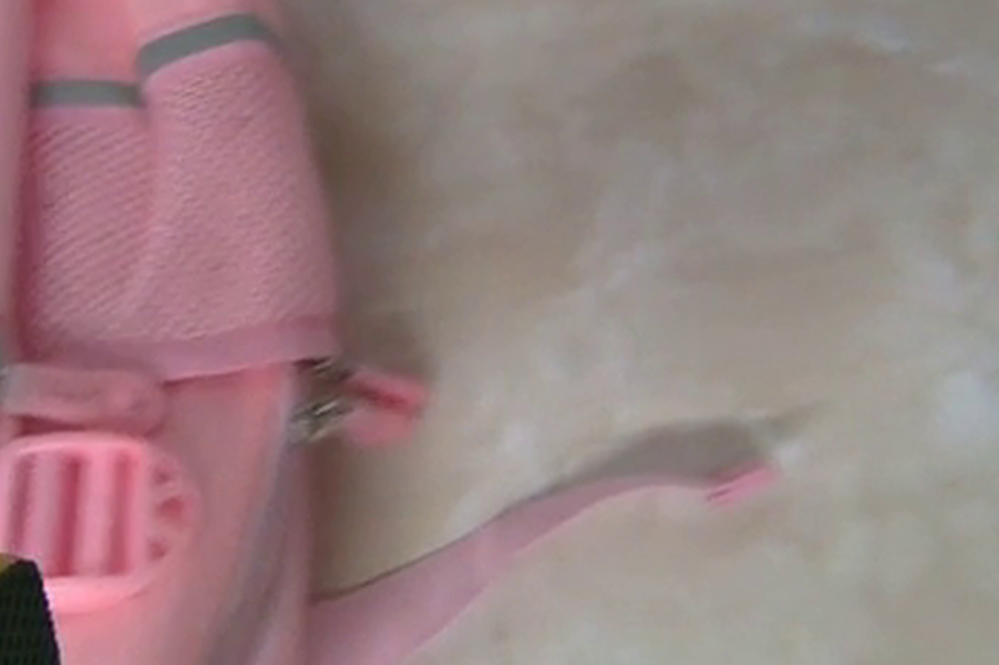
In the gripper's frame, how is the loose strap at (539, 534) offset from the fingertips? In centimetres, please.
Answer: 1.4 to the left, 12.7 down and 14.6 forward
